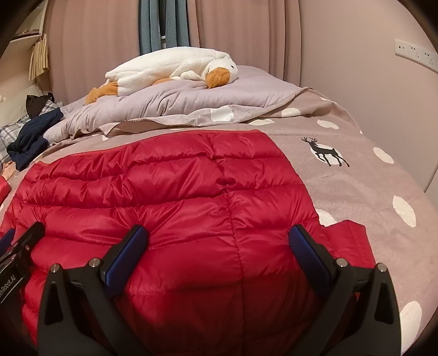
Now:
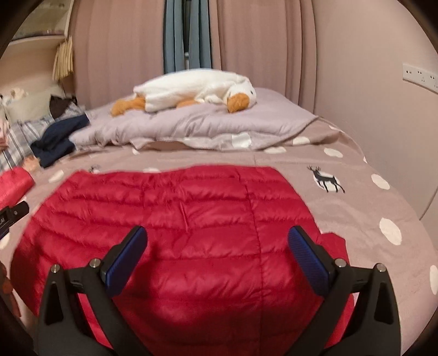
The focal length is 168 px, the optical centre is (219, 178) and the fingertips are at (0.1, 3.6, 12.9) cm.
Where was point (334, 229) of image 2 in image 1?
[346, 211]
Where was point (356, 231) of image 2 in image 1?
[370, 212]
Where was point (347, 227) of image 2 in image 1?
[361, 209]
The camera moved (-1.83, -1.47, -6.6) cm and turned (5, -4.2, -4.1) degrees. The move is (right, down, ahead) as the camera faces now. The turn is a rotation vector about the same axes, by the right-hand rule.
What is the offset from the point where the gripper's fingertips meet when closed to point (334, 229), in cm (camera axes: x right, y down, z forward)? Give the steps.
In image 1: (346, 211)
Lens distortion: large, but it has little effect on this depth
Corrected for the turn = (346, 211) rotated by (-5, 4.2, 4.1) degrees = (367, 239)
Disparity in x = 367 - 334 = 33 px
Pixels from centre = 367 - 219 = 148 px
Depth = (focal length * move right - pixels from centre * move ahead) / disparity = (168 * (-1.83) - 148 * (-6.6)) / 33 = (-307.44 - (-976.8)) / 33 = 669.36 / 33 = 20.3 cm
Right of the camera: about 17.6 cm
Down from the camera: about 7.8 cm
From the fingertips = (right, down, depth) - fingertips = (17.6, 7.8, 20.3) - (0.1, 3.6, 12.9) = (17.5, 4.2, 7.4) cm
Would closing now pinch that exact spot? no
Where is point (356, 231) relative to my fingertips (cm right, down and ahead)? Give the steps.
In image 1: (370, 212)
Lens distortion: too large to triangulate
Estimated depth: about 19.7 cm
Right of the camera: about 22.6 cm
Down from the camera: about 8.7 cm
From the fingertips = (right, down, depth) - fingertips = (22.6, 8.7, 19.7) - (0.1, 3.6, 12.9) = (22.5, 5.1, 6.8) cm
Would closing now pinch that exact spot? no
